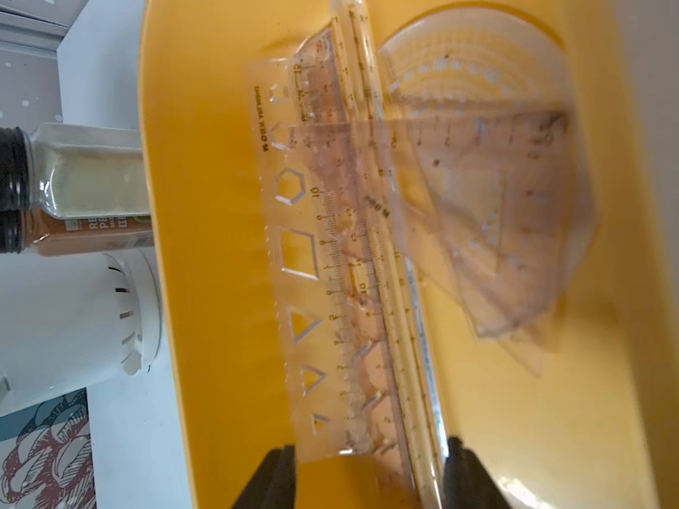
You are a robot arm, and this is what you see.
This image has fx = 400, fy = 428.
**Question:** how much to nudge the hand left or right for the slim strip at (395,286)
In centimeters, please. Round it.
**Answer:** It comes to 1cm right.

**Question:** How far the fingers are from the stencil ruler at (317,269) in centimeters? Round it.
**Answer:** 9cm away.

**Question:** Is the tinted set square at (504,231) less than 12cm away from the gripper tips or not? Reply YES or NO.
**Answer:** YES

**Question:** Am I supposed to move up or down in my camera frame to point at the protractor at (480,62)?
**Answer:** Move the hand up.

**Question:** How far forward along the gripper's axis does the slim strip at (395,286) sit relative to the gripper's fingertips in centimeters? Round it.
**Answer:** Approximately 7cm.

**Question:** Say the depth of the protractor at (480,62). In centimeters, please. Round it.
**Answer:** Approximately 13cm.

